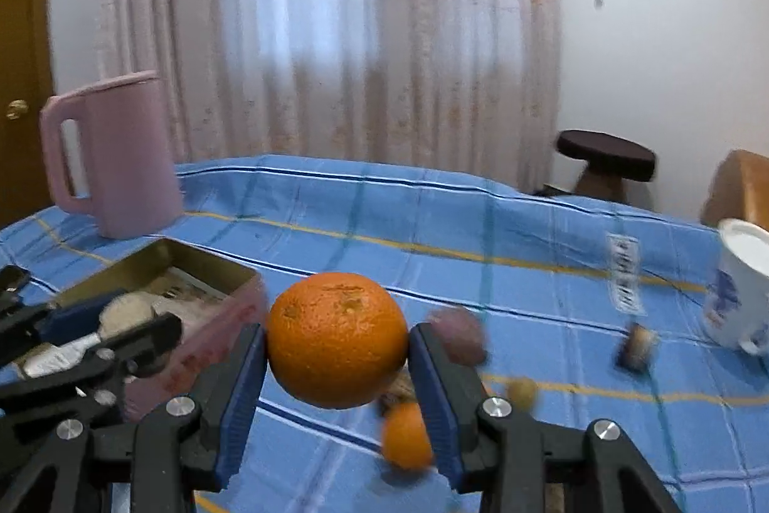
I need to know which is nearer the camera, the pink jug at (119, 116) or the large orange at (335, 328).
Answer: The large orange is nearer.
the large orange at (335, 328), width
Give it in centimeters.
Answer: I'd say 4.1 cm.
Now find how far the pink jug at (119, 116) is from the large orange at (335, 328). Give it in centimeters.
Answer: It comes to 44.9 cm.
